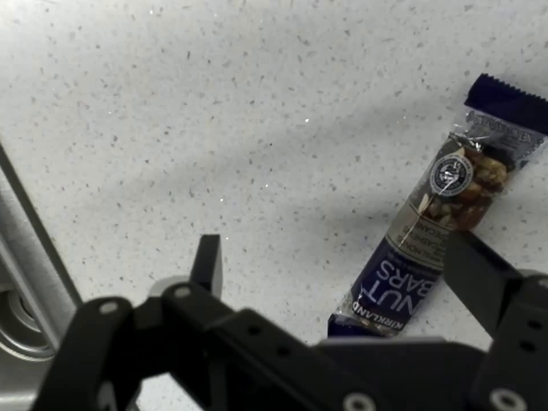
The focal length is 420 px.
Input: Is pixel x=392, y=309 farther from the camera than pixel x=208, y=18? (Y/N)
Output: Y
Input: Depth of pixel x=516, y=101 from the viewer, in centimeters? Tell me briefly.
Output: The z-distance from the camera to pixel x=516, y=101 is 18.3 cm.
Input: What's the depth of pixel x=355, y=59 in this frame, in centimeters? Tell me briefly.
Output: The camera sees pixel x=355, y=59 at a depth of 19.8 cm.
Input: please estimate depth for pixel x=39, y=154
(in centimeters) Tell me briefly.
Output: Pixel x=39, y=154 has a depth from the camera of 24.2 cm.
Input: I'd like to know the distance between pixel x=121, y=74 and pixel x=392, y=309. (in centimeters) Tell me briefly.
Output: Taking depth into account, pixel x=121, y=74 and pixel x=392, y=309 are 19.1 cm apart.
Input: Pixel x=418, y=326 to pixel x=208, y=18, how far, in centimeters? Tell me briefly.
Output: The segment joining pixel x=418, y=326 and pixel x=208, y=18 has a length of 20.9 cm.
Input: hey which is further back, pixel x=418, y=326 or pixel x=121, y=74
Tell me briefly.
Output: Between pixel x=418, y=326 and pixel x=121, y=74, the one lying at greater depth is pixel x=418, y=326.
